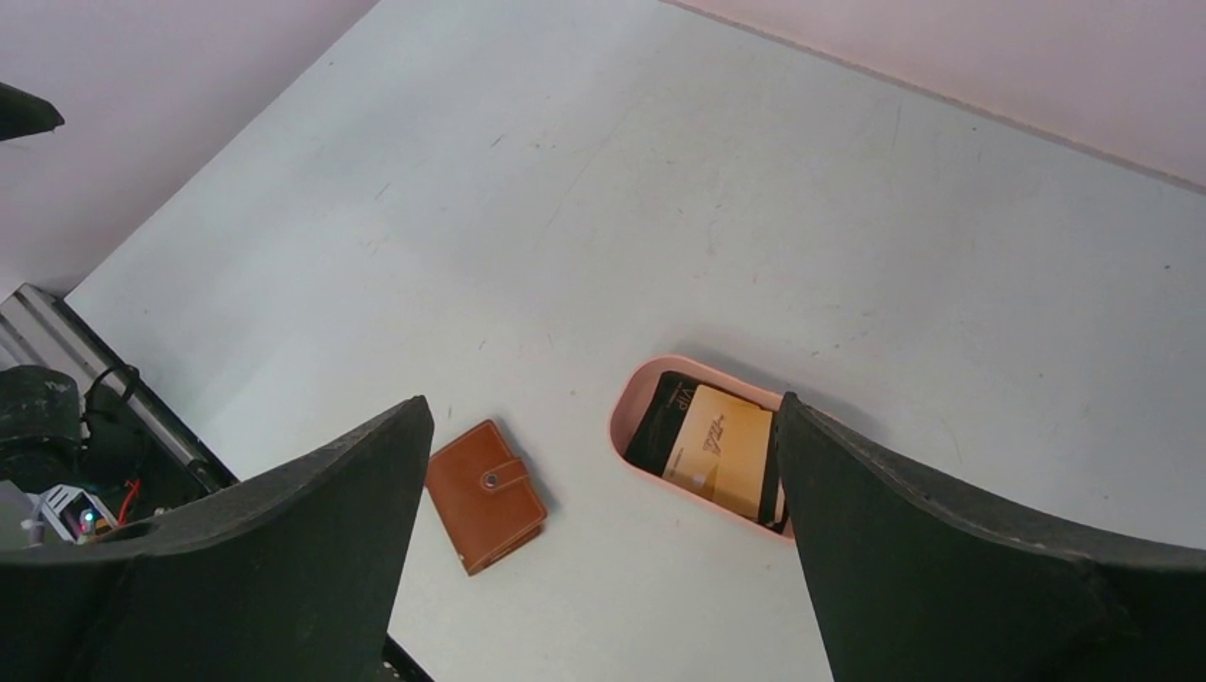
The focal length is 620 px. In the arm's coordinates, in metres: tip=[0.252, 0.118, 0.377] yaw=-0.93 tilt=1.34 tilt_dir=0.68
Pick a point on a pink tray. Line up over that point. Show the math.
Pink tray: pixel (667, 363)
Spot straight below the gripper: (683, 561)
Gap right in the image ≈ -0.002 m
Gap up in the image ≈ 0.154 m
Image right, in the arm's axes = (cos(yaw), sin(yaw)) = (cos(-0.93), sin(-0.93)) = (0.598, -0.802)
Image up, in the arm's axes = (-sin(yaw), cos(yaw)) = (0.802, 0.598)
Move = gap right × image right + gap up × image up = -0.002 × (0.598, -0.802) + 0.154 × (0.802, 0.598) = (0.122, 0.094) m
Goal = tip + move = (0.252, 0.118) + (0.122, 0.094) = (0.374, 0.212) m
Length of the move = √(0.122² + 0.094²) = 0.154 m
Lined up already (within 0.02 m)? 0.154 ≥ 0.02, so no
